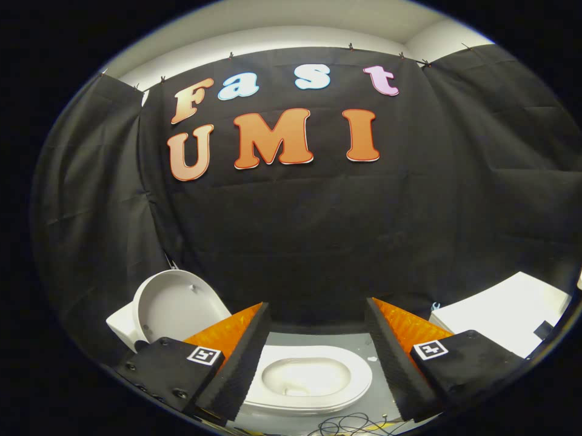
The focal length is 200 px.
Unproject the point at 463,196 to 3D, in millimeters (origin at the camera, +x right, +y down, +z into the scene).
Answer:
(895, -146, 748)

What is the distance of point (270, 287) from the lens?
1067mm

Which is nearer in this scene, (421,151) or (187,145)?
(421,151)

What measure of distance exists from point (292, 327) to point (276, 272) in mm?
481

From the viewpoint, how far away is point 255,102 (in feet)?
3.078

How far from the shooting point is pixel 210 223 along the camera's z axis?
3.467ft

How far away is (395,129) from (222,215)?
1071 mm

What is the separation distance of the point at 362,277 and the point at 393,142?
2.765 feet

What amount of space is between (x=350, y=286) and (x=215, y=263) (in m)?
0.794

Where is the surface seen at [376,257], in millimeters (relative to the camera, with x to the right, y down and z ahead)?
(441, 232, 942)

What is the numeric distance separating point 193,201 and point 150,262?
0.542 metres

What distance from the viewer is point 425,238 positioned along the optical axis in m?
0.867

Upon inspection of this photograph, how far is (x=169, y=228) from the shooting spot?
1.123 meters

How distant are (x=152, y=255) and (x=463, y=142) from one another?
2000 millimetres

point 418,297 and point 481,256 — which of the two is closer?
point 481,256

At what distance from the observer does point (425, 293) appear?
89.3cm

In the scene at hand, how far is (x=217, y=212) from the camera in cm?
103.3

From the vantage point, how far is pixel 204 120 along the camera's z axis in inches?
38.66

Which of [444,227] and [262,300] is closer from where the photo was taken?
[444,227]

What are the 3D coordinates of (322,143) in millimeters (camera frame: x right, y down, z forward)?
(144, -427, 913)

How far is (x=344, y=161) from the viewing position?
35.81 inches
